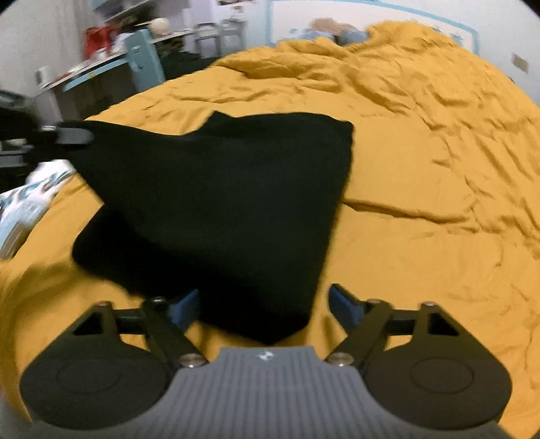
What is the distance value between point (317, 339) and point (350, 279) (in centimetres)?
6.7

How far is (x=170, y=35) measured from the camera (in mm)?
1340

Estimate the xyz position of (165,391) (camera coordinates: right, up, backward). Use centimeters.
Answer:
(-2.2, -3.6, -4.4)

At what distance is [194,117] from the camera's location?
0.474 meters

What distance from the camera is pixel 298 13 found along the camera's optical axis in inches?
51.70

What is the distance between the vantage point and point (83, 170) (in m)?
0.141

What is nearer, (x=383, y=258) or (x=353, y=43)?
(x=383, y=258)

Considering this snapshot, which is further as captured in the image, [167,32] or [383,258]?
[167,32]

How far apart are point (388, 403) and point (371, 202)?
26.6 centimetres

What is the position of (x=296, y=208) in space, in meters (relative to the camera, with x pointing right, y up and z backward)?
(0.024, 0.016, -0.208)

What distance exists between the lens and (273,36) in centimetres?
149.5

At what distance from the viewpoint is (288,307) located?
157 mm

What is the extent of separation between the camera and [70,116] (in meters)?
1.608

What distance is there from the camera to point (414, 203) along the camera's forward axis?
276mm

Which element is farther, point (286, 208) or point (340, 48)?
point (340, 48)

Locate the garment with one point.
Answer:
[219, 203]

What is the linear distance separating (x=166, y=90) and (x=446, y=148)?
73.2cm

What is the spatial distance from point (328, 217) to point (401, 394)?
7.20 inches
